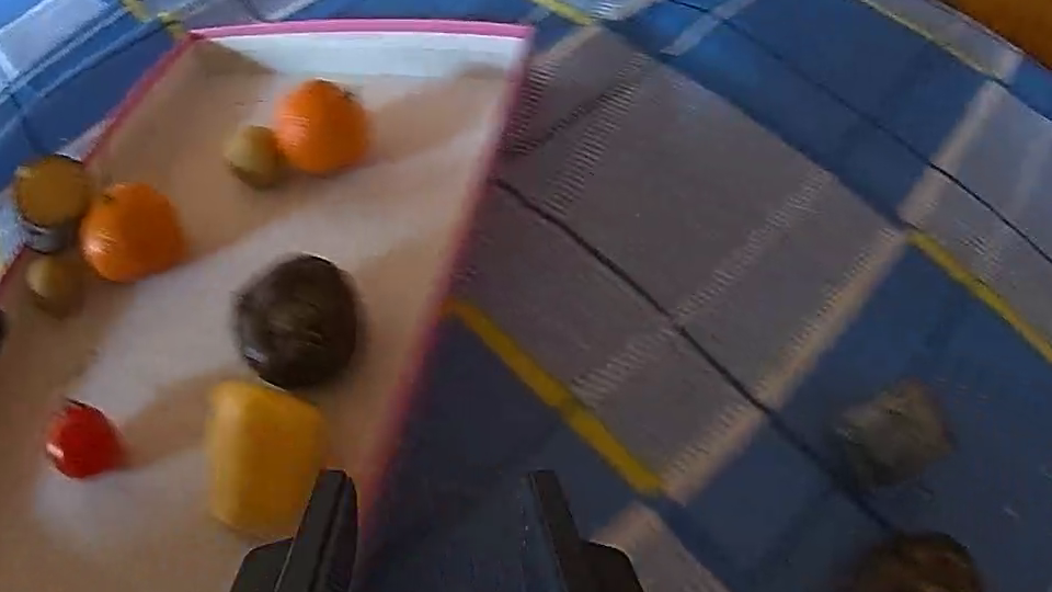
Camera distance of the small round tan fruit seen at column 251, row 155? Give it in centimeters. It's 26.4 cm away.
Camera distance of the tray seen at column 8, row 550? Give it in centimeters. It's 20.2 cm away.
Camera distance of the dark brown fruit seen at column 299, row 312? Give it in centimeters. It's 20.7 cm away.
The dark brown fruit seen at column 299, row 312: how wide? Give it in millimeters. My estimate is 41 mm.
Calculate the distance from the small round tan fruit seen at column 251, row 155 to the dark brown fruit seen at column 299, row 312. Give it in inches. Around 3.6 in, point to point.
